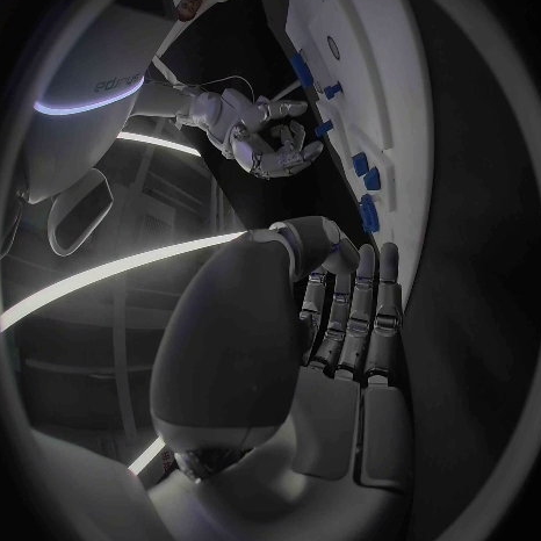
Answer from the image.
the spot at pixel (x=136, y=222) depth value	151.4 centimetres.
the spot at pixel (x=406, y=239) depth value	12.5 centimetres.
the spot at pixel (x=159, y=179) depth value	185.7 centimetres.
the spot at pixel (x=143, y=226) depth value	159.3 centimetres.
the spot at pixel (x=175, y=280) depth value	195.2 centimetres.
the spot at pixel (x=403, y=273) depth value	15.7 centimetres.
